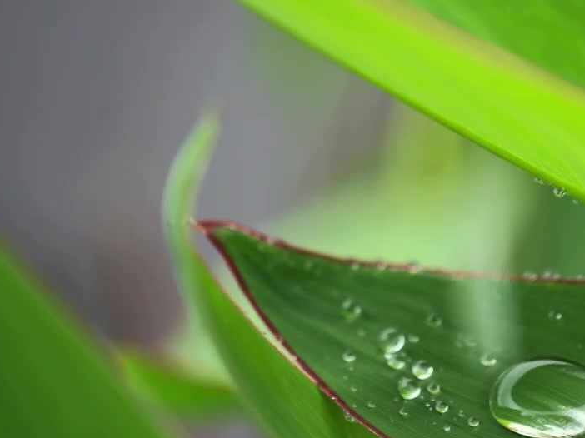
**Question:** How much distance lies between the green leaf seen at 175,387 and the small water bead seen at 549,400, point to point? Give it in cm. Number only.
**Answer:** 5.8

